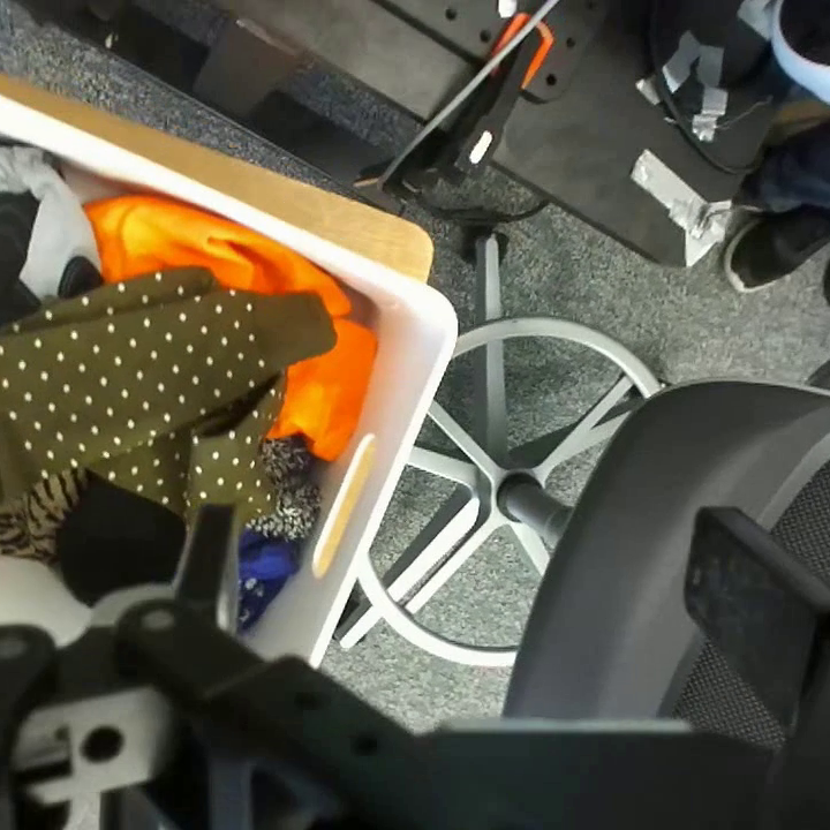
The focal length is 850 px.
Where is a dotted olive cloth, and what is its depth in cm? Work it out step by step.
Location: (121, 390)
Opposite edges: (98, 288), (139, 495)
Size in the image = sqrt((139 - 98)**2 + (495 - 288)**2) = 211 px
Physical size ~ 13.0 cm
Distance from the camera = focal length * physical size / size in the image = 850 * 13.0 / 211 = 52.4 cm
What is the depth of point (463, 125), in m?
0.52
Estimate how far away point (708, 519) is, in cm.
15.4
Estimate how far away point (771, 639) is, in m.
0.13
